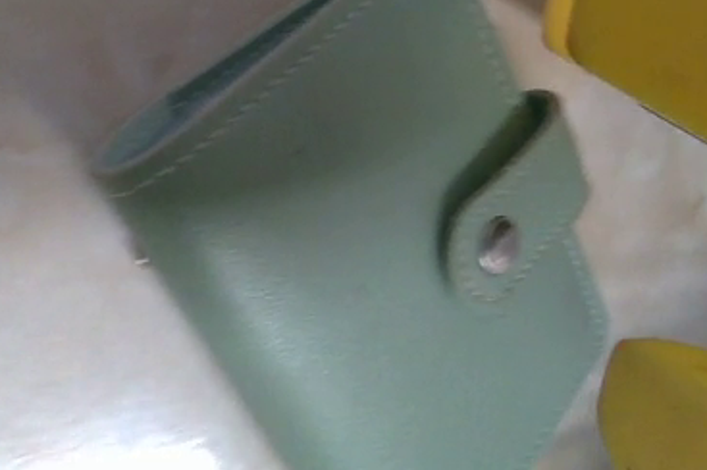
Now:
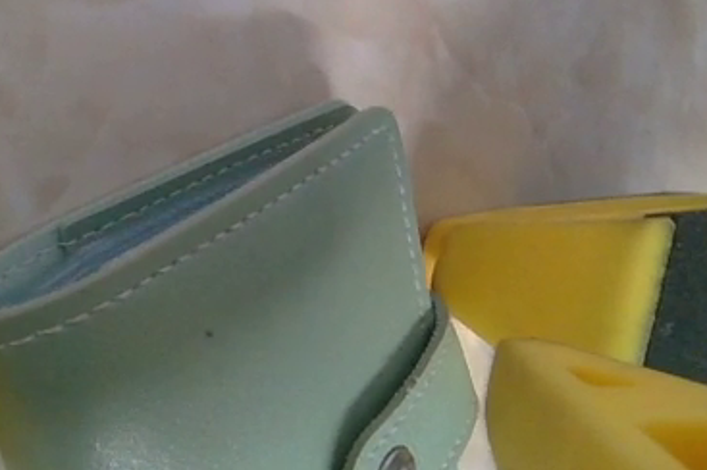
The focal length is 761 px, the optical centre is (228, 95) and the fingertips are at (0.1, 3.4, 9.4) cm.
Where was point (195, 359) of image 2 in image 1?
[290, 172]
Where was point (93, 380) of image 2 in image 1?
[202, 208]
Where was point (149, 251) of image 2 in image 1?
[229, 95]
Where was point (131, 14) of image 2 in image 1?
out of view
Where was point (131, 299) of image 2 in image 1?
[224, 136]
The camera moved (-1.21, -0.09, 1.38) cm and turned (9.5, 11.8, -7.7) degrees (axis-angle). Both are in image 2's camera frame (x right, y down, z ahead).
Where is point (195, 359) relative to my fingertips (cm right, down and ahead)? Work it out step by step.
Match in image 1: (290, 172)
Lens distortion: small
Corrected for the turn = (290, 172) rotated by (-9.5, -11.8, 7.7) degrees = (112, 301)
Disparity in x = 112 − 195 = -83 px
Pixels from centre = 112 − 228 = -116 px
Depth = (focal length × move right − pixels from centre × move ahead) ÷ disparity = (761 × (-1.21) − (-116) × 1.38) ÷ (-83) = (-920.81 − (-160.08)) ÷ (-83) = -760.73 ÷ (-83) = 9.2 cm
Right of the camera = (x − centre x) × depth ÷ focal length = (195 − 228) × 9.2 ÷ 761 = -0.4 cm
Down from the camera = (y − centre y) × depth ÷ focal length = (359 − 95) × 9.2 ÷ 761 = 3.2 cm
Offset = (right, down, depth) − fingertips = (-0.4, 3.2, 9.2) − (0.1, 3.4, 9.4) = (-0.5, -0.2, -0.2) cm
Is that point where the fingertips would close? yes
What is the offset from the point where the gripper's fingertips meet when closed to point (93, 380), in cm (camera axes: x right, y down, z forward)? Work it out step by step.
Match in image 1: (202, 208)
Lens distortion: small
Corrected for the turn = (202, 208) rotated by (-9.5, -11.8, 7.7) degrees = (12, 331)
Disparity in x = 12 − 93 = -81 px
Pixels from centre = 12 − 228 = -216 px
Depth = (focal length × move right − pixels from centre × move ahead) ÷ disparity = (761 × (-1.21) − (-216) × 1.38) ÷ (-81) = (-920.81 − (-298.08)) ÷ (-81) = -622.73 ÷ (-81) = 7.7 cm
Right of the camera = (x − centre x) × depth ÷ focal length = (93 − 228) × 7.7 ÷ 761 = -1.4 cm
Down from the camera = (y − centre y) × depth ÷ focal length = (380 − 95) × 7.7 ÷ 761 = 2.9 cm
Offset = (right, down, depth) − fingertips = (-1.4, 2.9, 7.7) − (0.1, 3.4, 9.4) = (-1.5, -0.5, -1.7) cm
Is that point where the fingertips would close? maybe
